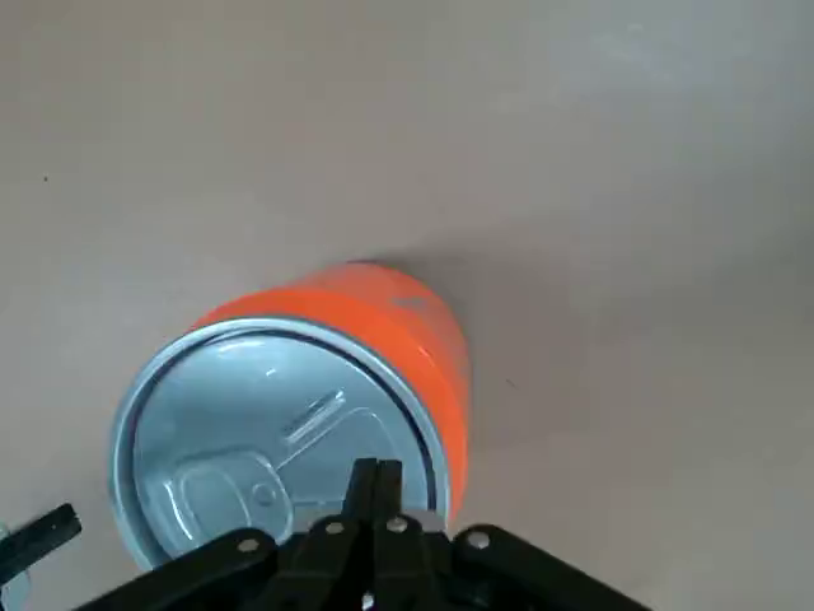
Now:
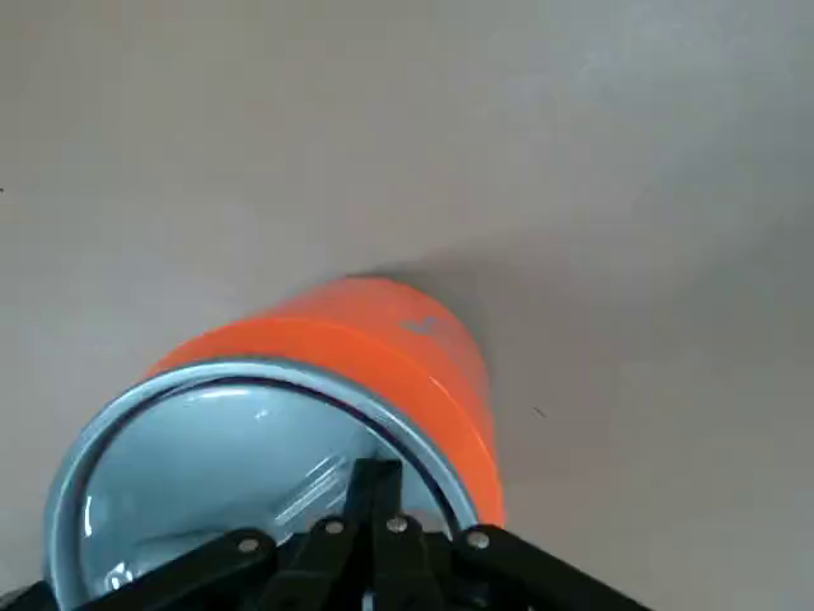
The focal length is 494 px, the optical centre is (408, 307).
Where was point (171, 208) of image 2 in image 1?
[197, 199]
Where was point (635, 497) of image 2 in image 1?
[593, 459]
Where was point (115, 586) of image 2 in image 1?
[170, 482]
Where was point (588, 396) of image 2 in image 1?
[554, 371]
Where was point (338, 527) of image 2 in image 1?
on the gripper
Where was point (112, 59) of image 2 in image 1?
[150, 69]
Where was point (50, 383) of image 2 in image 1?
[87, 350]
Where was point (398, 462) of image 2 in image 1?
moved
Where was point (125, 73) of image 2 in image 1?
[161, 82]
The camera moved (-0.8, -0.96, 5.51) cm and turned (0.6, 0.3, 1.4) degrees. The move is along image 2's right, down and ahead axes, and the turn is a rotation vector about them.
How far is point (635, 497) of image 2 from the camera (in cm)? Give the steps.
Match in image 1: (593, 459)
Lens distortion: small
With the camera's turn undone = (593, 459) rotated by (-0.6, -0.3, -1.4) degrees = (594, 460)
Disparity in x = 594 − 635 = -41 px
Pixels from centre = 594 − 408 = 186 px
Depth = (focal length × move right − pixels from centre × move ahead) / disparity = (494 × (-0.8) − 186 × 5.51) / (-41) = (-395.2 − 1024.86) / (-41) = -1420.06 / (-41) = 34.6 cm
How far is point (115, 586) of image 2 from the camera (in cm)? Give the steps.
Match in image 1: (170, 482)
Lens distortion: small
With the camera's turn undone = (170, 482) rotated by (-0.6, -0.3, -1.4) degrees = (170, 494)
Disparity in y = 494 − 586 = -92 px
Pixels from centre = 494 − 307 = 187 px
Depth = (focal length × move down − pixels from centre × move ahead) / disparity = (494 × (-0.96) − 187 × 5.51) / (-92) = (-474.24 − 1030.37) / (-92) = -1504.61 / (-92) = 16.4 cm
